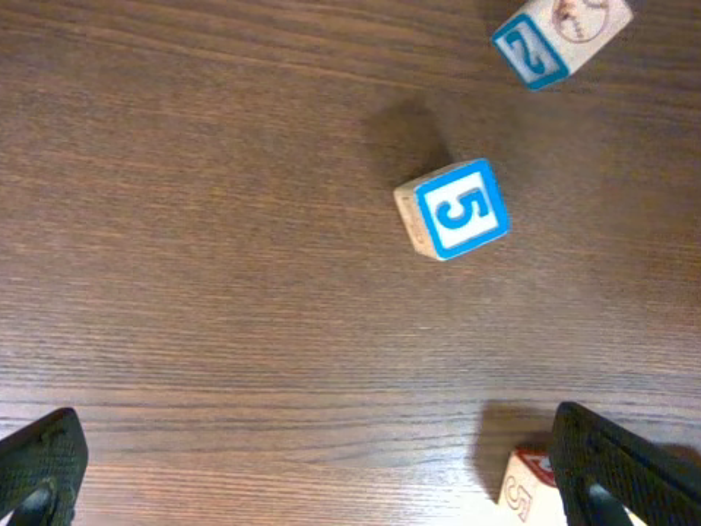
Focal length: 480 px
The distance from the gripper fingertips to the blue-faced cube seen at (451, 205) is what in millimetres? Tell me briefly.
=> Approximately 109 millimetres.
